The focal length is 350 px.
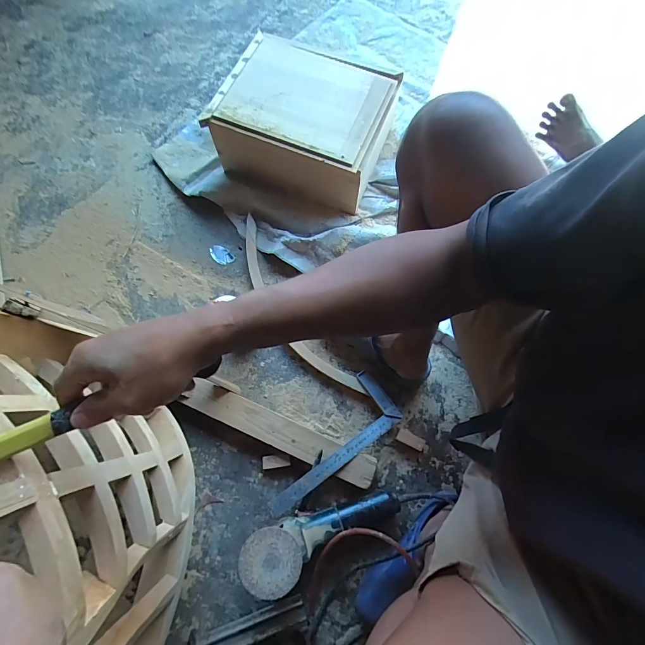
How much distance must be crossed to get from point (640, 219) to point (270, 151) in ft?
2.268

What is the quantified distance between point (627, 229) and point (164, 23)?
1387 mm

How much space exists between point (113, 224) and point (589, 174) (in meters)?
0.922

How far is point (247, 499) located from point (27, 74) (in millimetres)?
1267

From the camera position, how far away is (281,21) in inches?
44.20

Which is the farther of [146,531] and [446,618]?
[146,531]

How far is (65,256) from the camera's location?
81.2 cm

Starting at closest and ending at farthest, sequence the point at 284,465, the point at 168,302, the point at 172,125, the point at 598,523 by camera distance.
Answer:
the point at 598,523 < the point at 284,465 < the point at 168,302 < the point at 172,125

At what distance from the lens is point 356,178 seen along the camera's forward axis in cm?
73.5

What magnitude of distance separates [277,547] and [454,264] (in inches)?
20.24

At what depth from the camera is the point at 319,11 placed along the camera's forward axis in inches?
46.75

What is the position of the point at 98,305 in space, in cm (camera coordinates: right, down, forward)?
(-49.5, -3.7, 77.9)

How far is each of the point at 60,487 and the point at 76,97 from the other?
1.103 m

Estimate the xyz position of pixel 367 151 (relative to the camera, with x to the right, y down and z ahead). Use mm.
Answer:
(93, -356, 732)

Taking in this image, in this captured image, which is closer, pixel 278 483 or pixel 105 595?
pixel 105 595

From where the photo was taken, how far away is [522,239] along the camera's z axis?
0.246 meters

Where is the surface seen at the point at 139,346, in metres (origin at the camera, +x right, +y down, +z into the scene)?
(-0.132, 0.018, 0.254)

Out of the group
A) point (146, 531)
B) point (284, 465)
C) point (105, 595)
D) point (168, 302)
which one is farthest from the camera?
point (168, 302)

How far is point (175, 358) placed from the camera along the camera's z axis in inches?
9.94

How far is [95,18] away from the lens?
41.54 inches

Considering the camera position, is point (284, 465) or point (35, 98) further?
point (35, 98)

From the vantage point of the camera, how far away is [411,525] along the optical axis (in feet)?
2.091

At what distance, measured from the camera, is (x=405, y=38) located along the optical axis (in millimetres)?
1021
